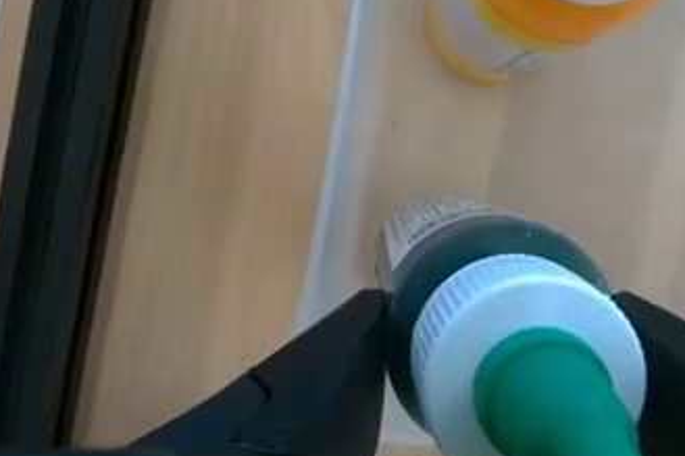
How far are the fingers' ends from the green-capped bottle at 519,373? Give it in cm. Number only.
3.6
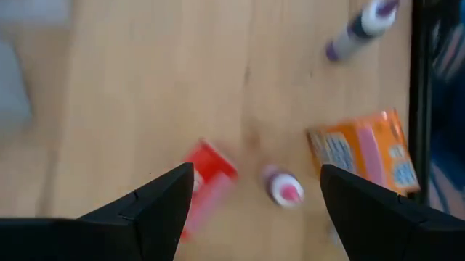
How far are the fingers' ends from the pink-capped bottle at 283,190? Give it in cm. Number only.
11.7
